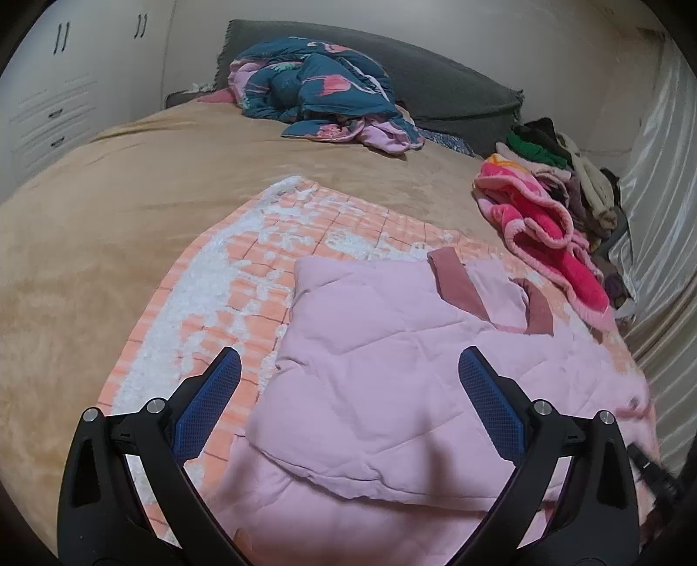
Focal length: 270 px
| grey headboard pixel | (453, 92) |
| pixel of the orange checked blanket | (244, 248) |
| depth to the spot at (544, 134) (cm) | 113.3 |
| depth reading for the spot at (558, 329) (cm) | 33.4 |
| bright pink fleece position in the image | (549, 235) |
